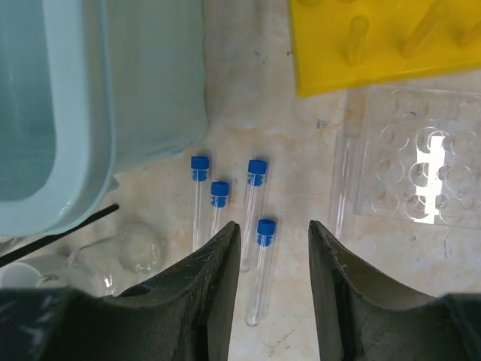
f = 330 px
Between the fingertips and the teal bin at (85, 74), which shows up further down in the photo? The fingertips are further down in the photo.
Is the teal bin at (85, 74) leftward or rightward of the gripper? Left, as far as I can tell.
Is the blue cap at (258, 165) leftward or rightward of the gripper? Left, as far as I can tell.
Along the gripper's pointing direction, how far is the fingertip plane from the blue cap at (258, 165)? Something like 7.4 cm.
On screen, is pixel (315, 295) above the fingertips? No.
